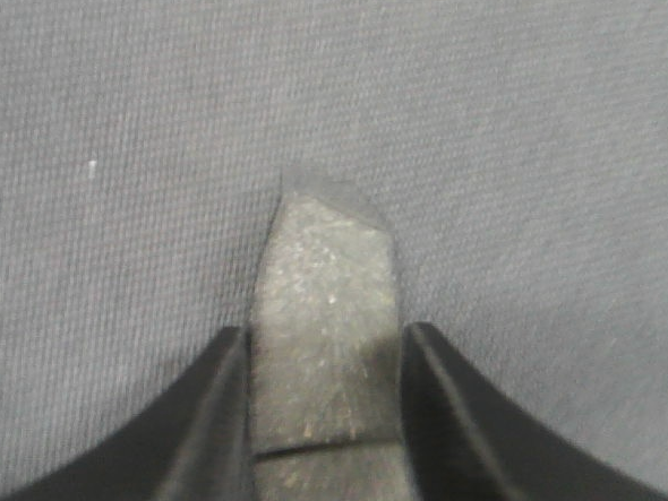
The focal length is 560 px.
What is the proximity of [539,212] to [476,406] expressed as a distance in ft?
0.310

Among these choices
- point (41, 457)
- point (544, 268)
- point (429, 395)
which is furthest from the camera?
point (544, 268)

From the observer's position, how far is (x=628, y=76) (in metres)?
0.171

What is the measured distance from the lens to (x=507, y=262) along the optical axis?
0.163 meters

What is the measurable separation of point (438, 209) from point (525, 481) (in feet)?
0.325

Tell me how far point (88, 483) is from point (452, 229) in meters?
0.116

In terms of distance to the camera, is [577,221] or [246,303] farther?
[577,221]

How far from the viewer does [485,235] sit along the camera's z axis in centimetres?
16.1

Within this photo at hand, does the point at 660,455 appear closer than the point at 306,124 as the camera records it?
No

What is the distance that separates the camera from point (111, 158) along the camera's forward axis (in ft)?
0.455

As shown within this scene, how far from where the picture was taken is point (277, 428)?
0.122m

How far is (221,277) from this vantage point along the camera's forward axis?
5.69 inches

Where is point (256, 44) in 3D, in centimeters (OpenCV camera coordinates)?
(-2.1, -5.5, 14.6)

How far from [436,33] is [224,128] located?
6.6cm

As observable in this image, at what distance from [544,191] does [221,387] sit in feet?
0.374

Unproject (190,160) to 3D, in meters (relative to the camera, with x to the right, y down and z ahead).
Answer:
(-0.037, -0.023, 0.143)

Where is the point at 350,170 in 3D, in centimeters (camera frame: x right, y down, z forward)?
(0.4, -2.2, 15.3)

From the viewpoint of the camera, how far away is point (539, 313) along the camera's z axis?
165 mm

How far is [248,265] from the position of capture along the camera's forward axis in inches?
5.75

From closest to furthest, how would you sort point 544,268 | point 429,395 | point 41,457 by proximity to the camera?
point 429,395 < point 41,457 < point 544,268

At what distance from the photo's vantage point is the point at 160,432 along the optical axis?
7.9 cm

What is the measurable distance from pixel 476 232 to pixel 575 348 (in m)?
0.046

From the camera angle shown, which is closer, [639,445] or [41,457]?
[41,457]
